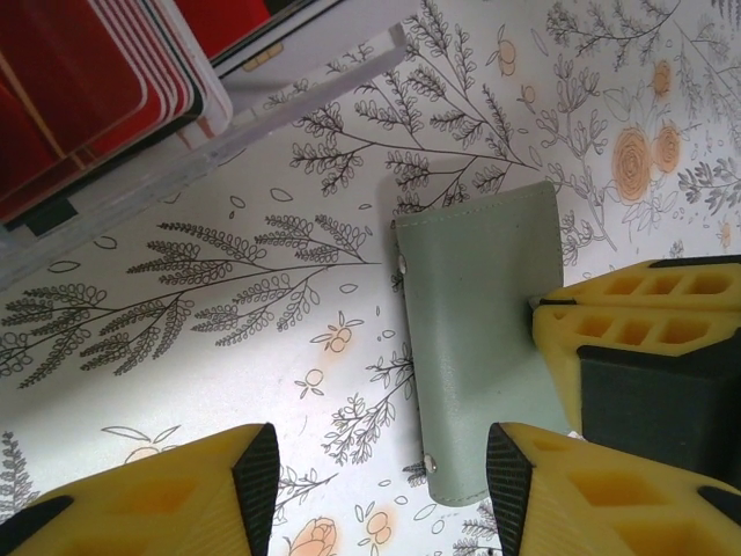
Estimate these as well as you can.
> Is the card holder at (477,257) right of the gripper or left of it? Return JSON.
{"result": "right"}
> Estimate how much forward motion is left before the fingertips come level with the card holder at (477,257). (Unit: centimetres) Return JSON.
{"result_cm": 6.9}
